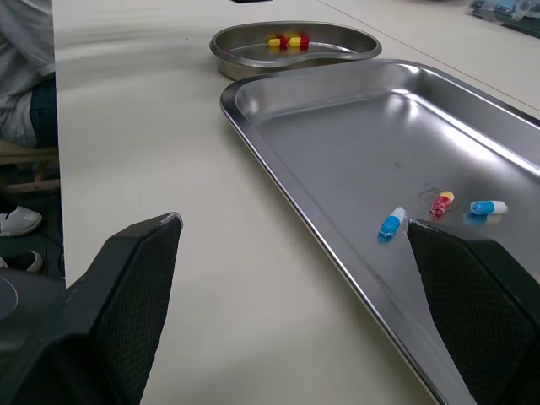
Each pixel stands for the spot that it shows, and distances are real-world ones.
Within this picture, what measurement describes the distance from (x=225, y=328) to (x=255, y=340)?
1.4 centimetres

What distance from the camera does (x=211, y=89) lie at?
29.6 cm

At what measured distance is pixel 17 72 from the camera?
882 mm

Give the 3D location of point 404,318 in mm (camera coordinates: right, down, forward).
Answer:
(51, 43, 121)

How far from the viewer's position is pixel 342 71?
28.8 centimetres

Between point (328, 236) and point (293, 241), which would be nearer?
point (328, 236)

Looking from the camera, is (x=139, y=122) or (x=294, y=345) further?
(x=139, y=122)

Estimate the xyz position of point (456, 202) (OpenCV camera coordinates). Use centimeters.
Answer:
(12.0, -0.1, 20.6)

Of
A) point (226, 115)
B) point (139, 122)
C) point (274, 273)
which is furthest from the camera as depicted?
point (139, 122)

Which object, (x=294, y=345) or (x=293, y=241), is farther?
(x=293, y=241)

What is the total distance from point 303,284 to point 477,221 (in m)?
0.119

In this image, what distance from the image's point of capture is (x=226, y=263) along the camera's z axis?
6.42 inches

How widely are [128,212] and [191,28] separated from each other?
0.314m

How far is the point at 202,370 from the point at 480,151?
248 mm

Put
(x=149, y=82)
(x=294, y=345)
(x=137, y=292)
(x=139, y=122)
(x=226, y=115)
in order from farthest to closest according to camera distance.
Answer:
(x=149, y=82) > (x=139, y=122) > (x=226, y=115) > (x=294, y=345) > (x=137, y=292)

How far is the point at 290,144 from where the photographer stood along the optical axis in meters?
0.238

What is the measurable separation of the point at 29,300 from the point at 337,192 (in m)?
0.314

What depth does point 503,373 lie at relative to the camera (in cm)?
6.2

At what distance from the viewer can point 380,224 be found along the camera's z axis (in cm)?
18.7

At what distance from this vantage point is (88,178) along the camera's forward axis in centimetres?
20.5

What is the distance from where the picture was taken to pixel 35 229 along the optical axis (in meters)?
1.057

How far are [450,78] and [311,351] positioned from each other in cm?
27.0

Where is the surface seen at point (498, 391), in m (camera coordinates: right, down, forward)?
(0.045, 0.037, 0.063)
